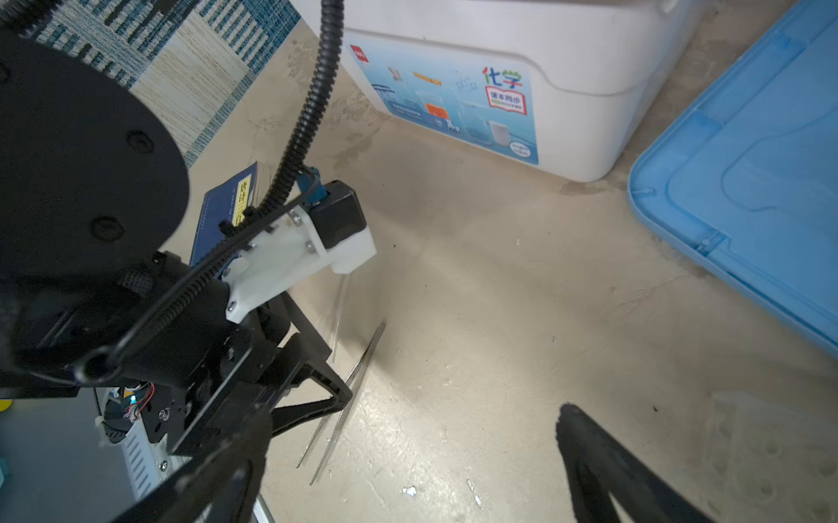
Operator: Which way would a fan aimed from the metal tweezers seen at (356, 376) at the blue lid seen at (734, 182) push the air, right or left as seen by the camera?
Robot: Right.
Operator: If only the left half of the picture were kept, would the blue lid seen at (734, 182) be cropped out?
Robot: Yes.
